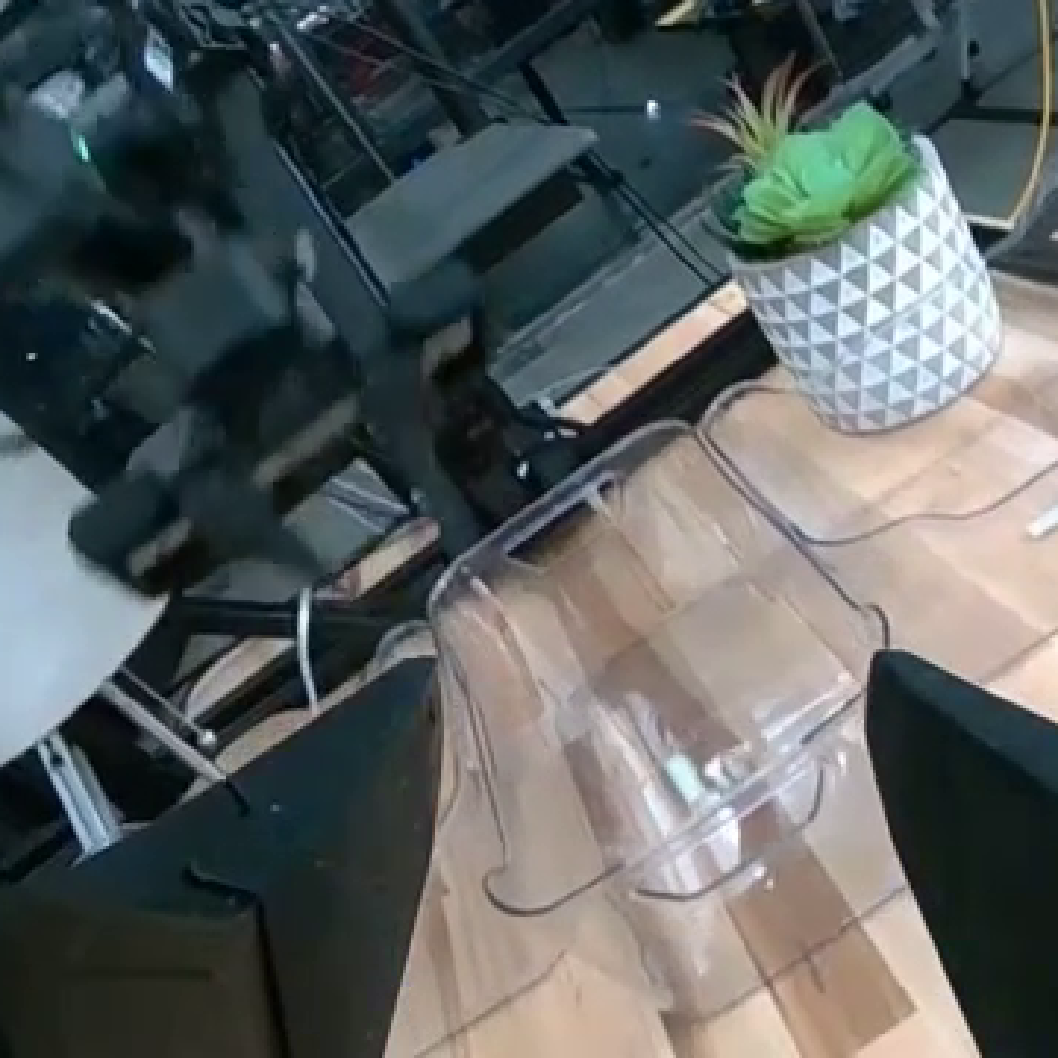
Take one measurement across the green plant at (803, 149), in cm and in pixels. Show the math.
Physical size ≈ 10.1 cm
Opposite edges: (715, 208), (867, 107)
Size in the image = √((867 - 715)² + (208 - 107)²) = 182 px
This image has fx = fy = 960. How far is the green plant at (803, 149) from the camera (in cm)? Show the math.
Depth = focal length · physical size / size in the image = 960 · 10.1 / 182 = 53.3 cm
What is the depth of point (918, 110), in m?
3.381
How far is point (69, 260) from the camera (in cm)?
33.2
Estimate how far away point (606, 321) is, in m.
3.471
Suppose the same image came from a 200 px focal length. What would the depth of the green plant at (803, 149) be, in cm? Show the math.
Depth = focal length · physical size / size in the image = 200 · 10.1 / 182 = 11.1 cm
